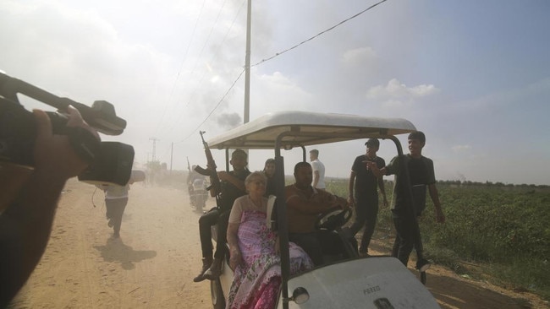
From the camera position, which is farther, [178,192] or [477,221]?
[178,192]

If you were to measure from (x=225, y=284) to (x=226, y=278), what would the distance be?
3.4 inches

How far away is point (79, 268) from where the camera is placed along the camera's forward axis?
5008mm

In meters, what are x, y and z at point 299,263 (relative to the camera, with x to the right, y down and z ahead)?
(0.22, 0.96, 2.40)

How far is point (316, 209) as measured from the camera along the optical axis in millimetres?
3092

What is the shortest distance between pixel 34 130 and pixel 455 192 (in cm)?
3582

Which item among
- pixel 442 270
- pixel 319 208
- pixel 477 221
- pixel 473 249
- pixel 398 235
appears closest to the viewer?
pixel 319 208

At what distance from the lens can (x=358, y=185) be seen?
5289 mm

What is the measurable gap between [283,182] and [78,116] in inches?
61.7

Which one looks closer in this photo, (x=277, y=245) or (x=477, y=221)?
(x=277, y=245)

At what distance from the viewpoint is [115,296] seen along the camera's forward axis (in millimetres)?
4082

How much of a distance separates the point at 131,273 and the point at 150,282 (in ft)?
1.93

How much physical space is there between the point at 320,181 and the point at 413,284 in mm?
4876

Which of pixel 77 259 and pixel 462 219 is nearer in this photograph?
pixel 77 259

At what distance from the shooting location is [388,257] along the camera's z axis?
238 cm

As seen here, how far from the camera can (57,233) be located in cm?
700

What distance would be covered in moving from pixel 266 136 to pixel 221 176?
96 cm

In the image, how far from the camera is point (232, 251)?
2955mm

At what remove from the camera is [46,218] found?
34.6 inches

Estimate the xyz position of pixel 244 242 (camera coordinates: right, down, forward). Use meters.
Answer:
(-0.33, 0.97, 2.99)

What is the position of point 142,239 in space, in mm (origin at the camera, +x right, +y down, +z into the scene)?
(-3580, 2299, 7379)

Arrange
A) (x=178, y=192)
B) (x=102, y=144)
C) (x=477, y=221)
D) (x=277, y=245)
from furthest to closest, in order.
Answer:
(x=178, y=192)
(x=477, y=221)
(x=277, y=245)
(x=102, y=144)

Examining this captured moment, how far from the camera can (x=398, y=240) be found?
14.0ft
